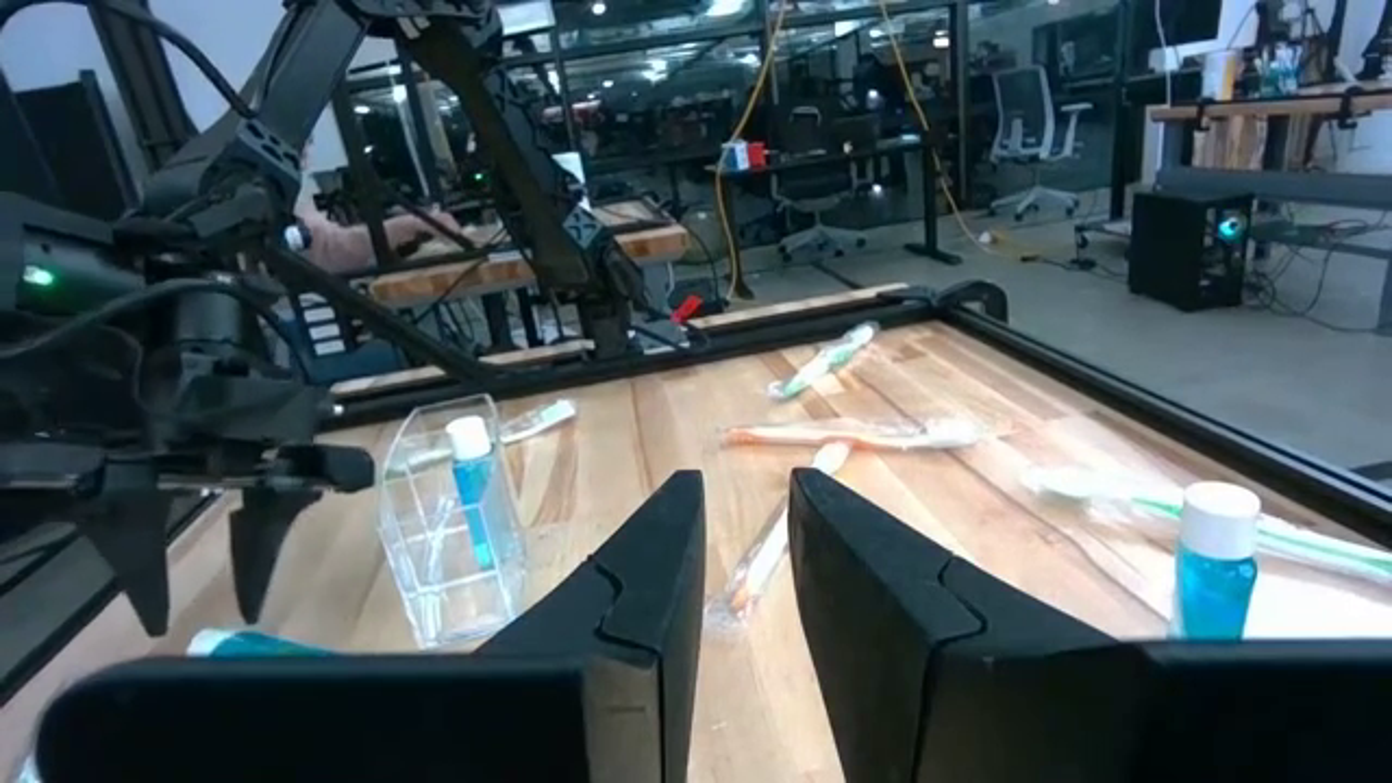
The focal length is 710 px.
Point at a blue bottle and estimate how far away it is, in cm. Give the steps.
Pixel: (466, 431)
Edge pixels: (467, 416), (492, 566)
Span in pixels = √((492 - 467)² + (566 - 416)²) = 152 px
Actual span ≈ 9.3 cm
Depth = focal length × actual span / span in pixels = 710 × 9.3 / 152 = 43.4 cm
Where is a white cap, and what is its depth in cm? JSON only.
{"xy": [1221, 514], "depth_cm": 24.3}
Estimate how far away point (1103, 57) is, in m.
4.177
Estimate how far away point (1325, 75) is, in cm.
296.1
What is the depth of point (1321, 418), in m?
2.065
